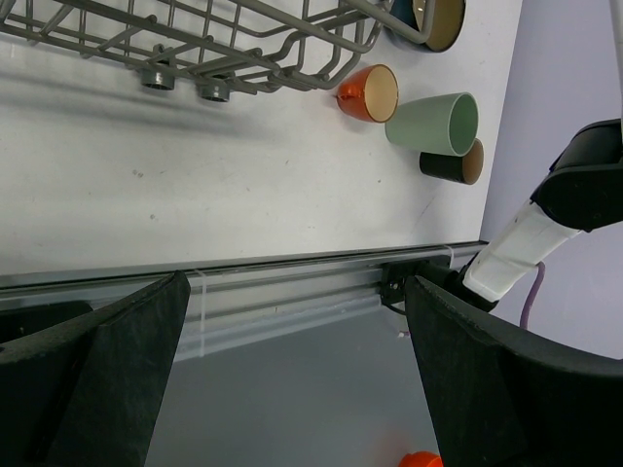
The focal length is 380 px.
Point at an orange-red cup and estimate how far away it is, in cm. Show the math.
Location: (370, 92)
Opposite edges: (366, 67), (366, 121)
Size in pixels = 121 - 67 = 54 px
Real size: about 5.8 cm
Depth = focal length * real size / size in pixels = 380 * 5.8 / 54 = 40.8 cm
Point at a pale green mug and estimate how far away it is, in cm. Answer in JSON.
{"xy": [435, 121], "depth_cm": 47.1}
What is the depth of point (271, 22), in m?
0.39
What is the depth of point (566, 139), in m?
0.74
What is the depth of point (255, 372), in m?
0.47
